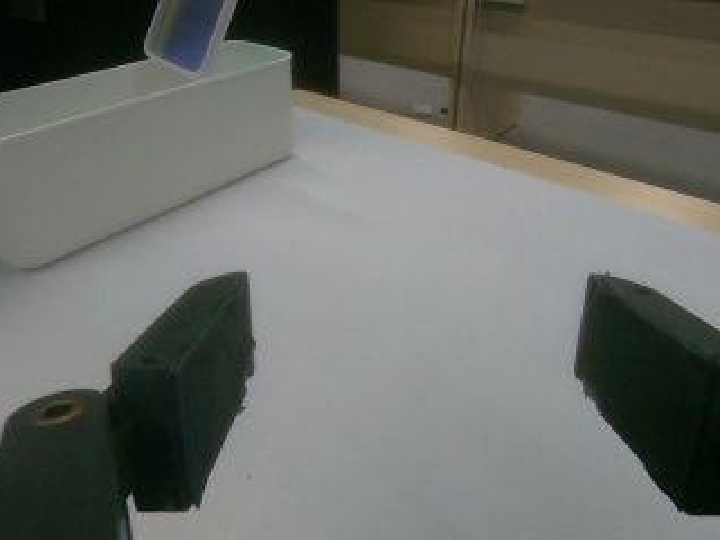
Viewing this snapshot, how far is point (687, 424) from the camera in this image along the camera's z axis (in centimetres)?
7.0

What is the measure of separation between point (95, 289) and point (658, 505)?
1.114 feet

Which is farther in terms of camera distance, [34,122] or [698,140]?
[698,140]

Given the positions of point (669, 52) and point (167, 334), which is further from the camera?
point (669, 52)

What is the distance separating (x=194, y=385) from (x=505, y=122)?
2.215m

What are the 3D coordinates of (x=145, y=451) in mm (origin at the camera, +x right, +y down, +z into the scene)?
(-30, 25, 68)

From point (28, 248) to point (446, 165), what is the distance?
34.0 cm

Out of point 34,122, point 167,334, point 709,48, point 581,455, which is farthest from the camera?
point 709,48

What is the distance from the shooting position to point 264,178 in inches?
17.43

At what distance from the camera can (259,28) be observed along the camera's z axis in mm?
1069

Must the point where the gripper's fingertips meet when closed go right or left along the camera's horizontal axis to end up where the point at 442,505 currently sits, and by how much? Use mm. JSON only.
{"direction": "right", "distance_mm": 24}

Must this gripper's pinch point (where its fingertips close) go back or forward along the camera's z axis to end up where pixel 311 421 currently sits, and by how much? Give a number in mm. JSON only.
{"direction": "forward", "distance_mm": 131}

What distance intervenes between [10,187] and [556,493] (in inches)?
14.02

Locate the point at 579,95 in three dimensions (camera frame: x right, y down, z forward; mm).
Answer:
(693, -551, 1523)

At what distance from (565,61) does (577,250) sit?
1396 mm

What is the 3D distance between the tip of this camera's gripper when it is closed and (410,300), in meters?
0.200

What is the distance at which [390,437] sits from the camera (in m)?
0.235

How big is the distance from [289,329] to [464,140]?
0.368 metres

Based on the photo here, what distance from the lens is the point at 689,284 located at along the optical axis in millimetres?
316

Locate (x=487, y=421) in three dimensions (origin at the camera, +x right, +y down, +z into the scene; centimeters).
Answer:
(6.3, 7.5, 24.0)

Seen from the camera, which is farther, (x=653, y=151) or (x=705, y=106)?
(x=653, y=151)

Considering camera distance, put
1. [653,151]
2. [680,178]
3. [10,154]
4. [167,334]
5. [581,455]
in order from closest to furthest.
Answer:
[167,334]
[581,455]
[10,154]
[680,178]
[653,151]

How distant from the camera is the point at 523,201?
40.1 centimetres

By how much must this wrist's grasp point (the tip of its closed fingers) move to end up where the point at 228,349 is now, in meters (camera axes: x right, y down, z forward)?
(-0.033, 0.007, -0.029)

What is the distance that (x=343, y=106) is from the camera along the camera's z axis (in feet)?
2.213

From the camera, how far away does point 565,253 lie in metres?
0.346

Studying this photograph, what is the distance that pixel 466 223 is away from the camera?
37.8cm
